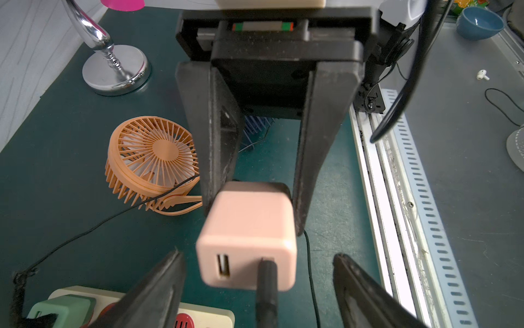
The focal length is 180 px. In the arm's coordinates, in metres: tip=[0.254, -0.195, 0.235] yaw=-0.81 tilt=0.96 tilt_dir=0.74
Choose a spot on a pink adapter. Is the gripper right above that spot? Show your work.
Pink adapter: at (249, 227)
Spot straight below the gripper: (259, 263)
Error right in the picture: about -0.006 m
Error up in the picture: about 0.013 m
Picture right, in the arm's axes = (cos(yaw), sin(yaw)) = (cos(-0.81), sin(-0.81)) = (0.689, -0.724)
Picture up, in the arm's axes = (-sin(yaw), cos(yaw)) = (0.724, 0.689)
Move = error right * picture right + error up * picture up = -0.006 * (0.689, -0.724) + 0.013 * (0.724, 0.689) = (0.005, 0.013) m
New position = tip + move = (0.254, -0.195) + (0.005, 0.013) = (0.259, -0.182) m
Distance to move = sqrt(0.005^2 + 0.013^2) = 0.014 m
Lined up (within 0.02 m)? 0.014 < 0.02, so yes
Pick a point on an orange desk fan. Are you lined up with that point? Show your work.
Orange desk fan: at (153, 161)
Spot straight below the gripper: (259, 263)
Error right in the picture: about -0.144 m
Error up in the picture: about 0.116 m
Picture right, in the arm's axes = (cos(yaw), sin(yaw)) = (cos(-0.81), sin(-0.81)) = (0.689, -0.724)
Picture up, in the arm's axes = (-sin(yaw), cos(yaw)) = (0.724, 0.689)
Move = error right * picture right + error up * picture up = -0.144 * (0.689, -0.724) + 0.116 * (0.724, 0.689) = (-0.015, 0.184) m
New position = tip + move = (0.254, -0.195) + (-0.015, 0.184) = (0.239, -0.011) m
Distance to move = sqrt((-0.015)^2 + 0.184^2) = 0.185 m
Lined up (within 0.02 m)? 0.185 >= 0.02, so no
